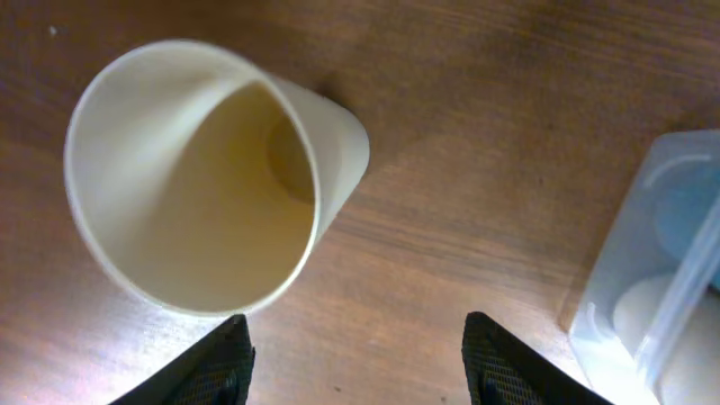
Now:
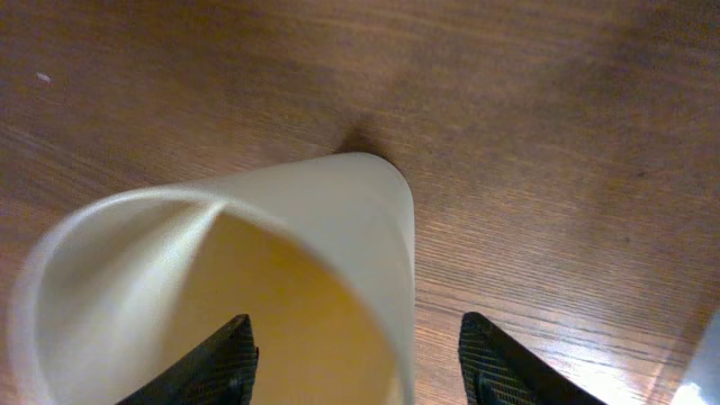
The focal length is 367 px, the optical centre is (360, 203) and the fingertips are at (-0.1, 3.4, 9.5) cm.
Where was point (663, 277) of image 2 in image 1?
[568, 213]
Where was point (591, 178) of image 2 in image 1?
[512, 129]
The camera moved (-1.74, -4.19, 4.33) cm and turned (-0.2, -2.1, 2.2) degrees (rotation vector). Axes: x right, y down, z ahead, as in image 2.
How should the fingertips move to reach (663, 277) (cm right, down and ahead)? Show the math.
Same point in image 1: (568, 213)
Lens distortion: small
With the camera's turn undone = (568, 213) rotated by (0.2, 2.1, -2.2) degrees = (586, 203)
Parallax in x = 586 − 663 = -77 px
Pixels from centre = 586 − 360 = 226 px
Depth = (focal length × move right − pixels from centre × move ahead) / parallax = (367 × (-1.74) − 226 × 4.33) / (-77) = (-638.58 − 978.58) / (-77) = -1617.16 / (-77) = 21.0 cm
Right of the camera ≈ 17.6 cm
Down from the camera ≈ 4.3 cm
Offset = (right, down, depth) − fingertips = (17.6, 4.3, 21.0) − (-0.1, 3.4, 9.5) = (17.7, 0.9, 11.5) cm
Between the fingers? no
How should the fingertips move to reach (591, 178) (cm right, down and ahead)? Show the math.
Same point in image 1: (512, 129)
Lens distortion: small
With the camera's turn undone = (512, 129) rotated by (0.2, 2.1, -2.2) degrees = (525, 120)
Parallax in x = 525 − 591 = -66 px
Pixels from centre = 525 − 360 = 165 px
Depth = (focal length × move right − pixels from centre × move ahead) / parallax = (367 × (-1.74) − 165 × 4.33) / (-66) = (-638.58 − 714.45) / (-66) = -1353.03 / (-66) = 20.5 cm
Right of the camera = (x − centre x) × depth / focal length = (591 − 360) × 20.5 / 367 = 12.9 cm
Down from the camera = (y − centre y) × depth / focal length = (178 − 203) × 20.5 / 367 = -1.4 cm
Offset = (right, down, depth) − fingertips = (12.9, -1.4, 20.5) − (-0.1, 3.4, 9.5) = (13.0, -4.8, 11.0) cm
Between the fingers? no
